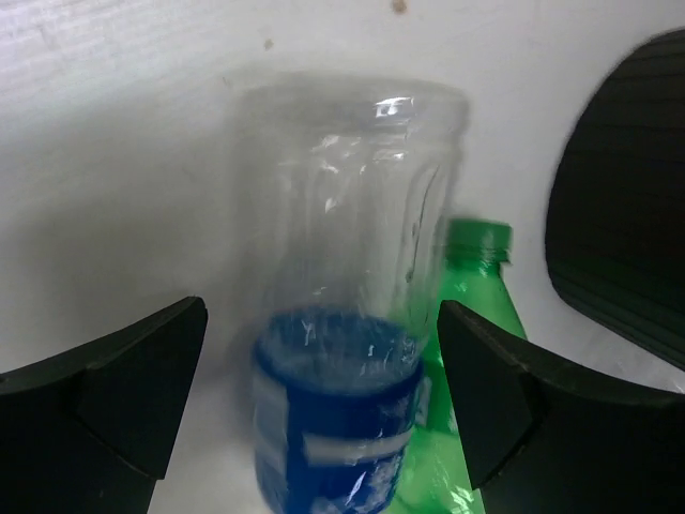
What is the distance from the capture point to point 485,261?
18.6 cm

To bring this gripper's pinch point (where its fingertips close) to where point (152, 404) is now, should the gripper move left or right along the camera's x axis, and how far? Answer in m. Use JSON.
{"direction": "left", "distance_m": 0.043}

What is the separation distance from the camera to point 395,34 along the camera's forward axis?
164 millimetres

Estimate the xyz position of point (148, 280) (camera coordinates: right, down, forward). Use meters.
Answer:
(-0.069, 0.007, 0.155)

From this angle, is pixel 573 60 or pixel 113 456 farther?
pixel 573 60

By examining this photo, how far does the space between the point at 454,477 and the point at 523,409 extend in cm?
13.9

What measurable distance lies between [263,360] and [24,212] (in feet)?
0.298

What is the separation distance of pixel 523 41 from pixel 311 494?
0.702 ft

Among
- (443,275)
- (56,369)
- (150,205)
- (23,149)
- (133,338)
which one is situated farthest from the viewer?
(443,275)

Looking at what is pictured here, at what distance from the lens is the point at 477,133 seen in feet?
0.657

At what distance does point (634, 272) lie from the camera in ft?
0.657

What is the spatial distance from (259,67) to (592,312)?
0.746ft

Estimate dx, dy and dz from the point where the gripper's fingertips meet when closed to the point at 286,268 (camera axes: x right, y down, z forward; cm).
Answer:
(-1.5, -1.4, 3.0)

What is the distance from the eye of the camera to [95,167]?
0.135m

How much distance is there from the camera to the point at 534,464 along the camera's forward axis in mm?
77

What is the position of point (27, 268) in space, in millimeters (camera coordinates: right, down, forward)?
(-100, 2, 136)

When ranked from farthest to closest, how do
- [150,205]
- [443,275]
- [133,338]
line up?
[443,275]
[150,205]
[133,338]

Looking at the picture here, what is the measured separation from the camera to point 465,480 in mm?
199

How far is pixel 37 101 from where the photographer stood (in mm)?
122

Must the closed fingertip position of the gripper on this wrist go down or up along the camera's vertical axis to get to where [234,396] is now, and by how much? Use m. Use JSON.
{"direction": "down", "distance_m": 0.045}

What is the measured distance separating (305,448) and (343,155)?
0.370ft

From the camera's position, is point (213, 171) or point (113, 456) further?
point (213, 171)

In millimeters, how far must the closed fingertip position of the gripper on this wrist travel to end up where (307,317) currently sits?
14

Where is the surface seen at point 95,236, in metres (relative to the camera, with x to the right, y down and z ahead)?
(-0.081, -0.008, 0.142)

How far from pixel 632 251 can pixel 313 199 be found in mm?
155

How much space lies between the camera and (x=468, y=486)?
0.656 ft
